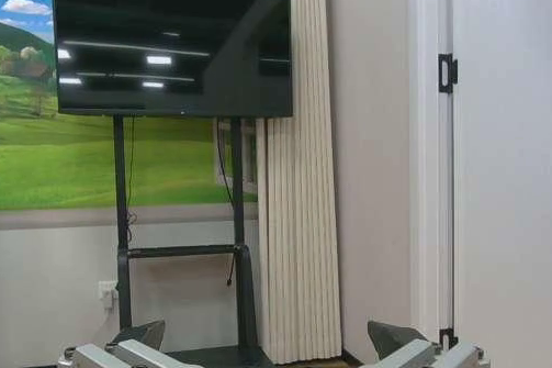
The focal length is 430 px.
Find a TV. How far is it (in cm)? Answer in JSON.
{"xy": [172, 42], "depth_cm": 171.4}
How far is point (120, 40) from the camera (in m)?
1.661
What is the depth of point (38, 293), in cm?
191.0
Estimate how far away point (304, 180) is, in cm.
197.1
